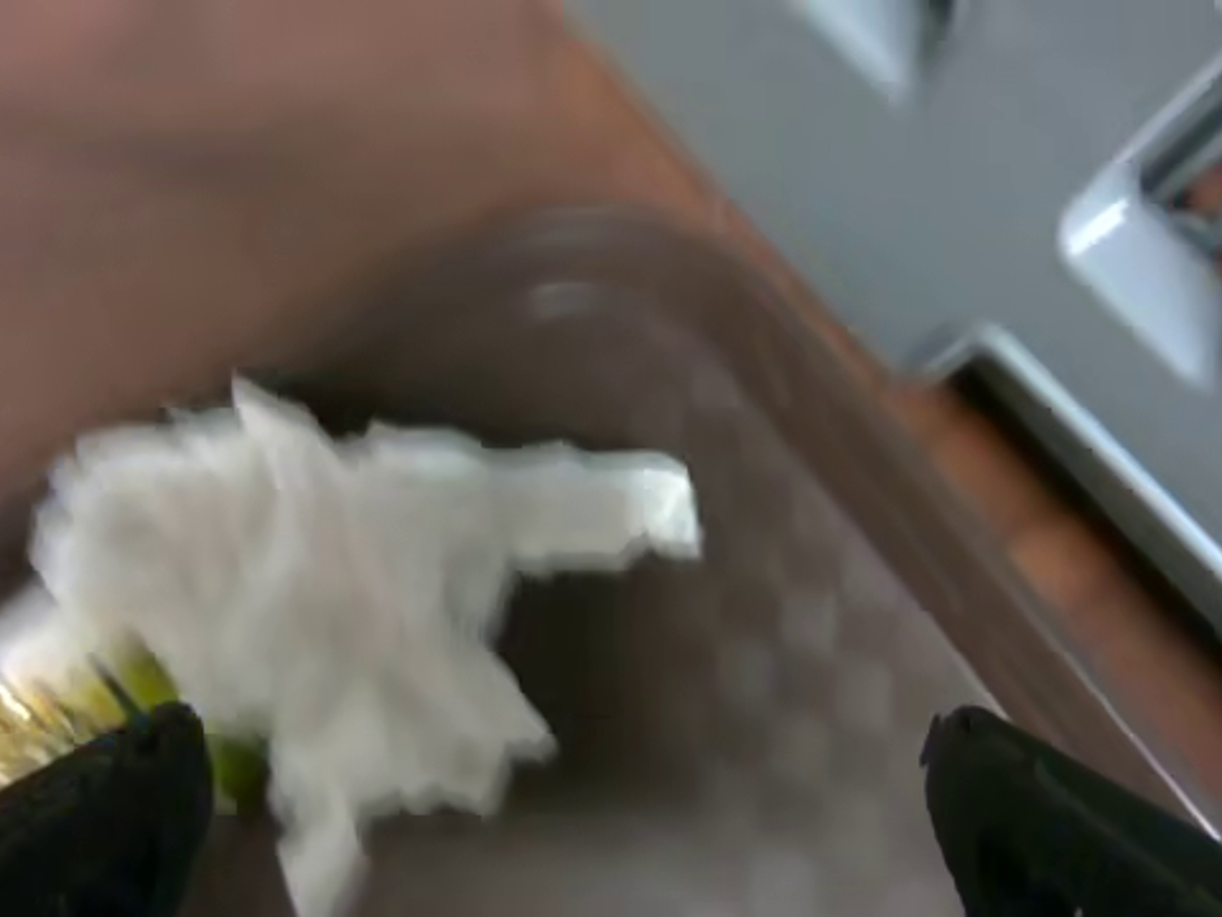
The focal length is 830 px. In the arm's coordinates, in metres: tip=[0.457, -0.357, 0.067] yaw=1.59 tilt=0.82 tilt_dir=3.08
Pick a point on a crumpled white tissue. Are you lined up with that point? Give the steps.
Crumpled white tissue: at (322, 599)
Going straight down, the gripper lands at: (535, 761)
Gap right in the picture ≈ -0.038 m
Gap up in the picture ≈ 0.025 m
Picture right, in the arm's axes = (cos(yaw), sin(yaw)) = (cos(1.59), sin(1.59)) = (-0.019, 1.000)
Picture up, in the arm's axes = (-sin(yaw), cos(yaw)) = (-1.000, -0.019)
Move = gap right × picture right + gap up × picture up = -0.038 × (-0.019, 1.000) + 0.025 × (-1.000, -0.019) = (-0.024, -0.038) m
New position = tip + move = (0.457, -0.357) + (-0.024, -0.038) = (0.433, -0.395) m
Length of the move = √((-0.024)² + (-0.038)²) = 0.045 m
Lined up (within 0.02 m)? 0.045 ≥ 0.02, so no
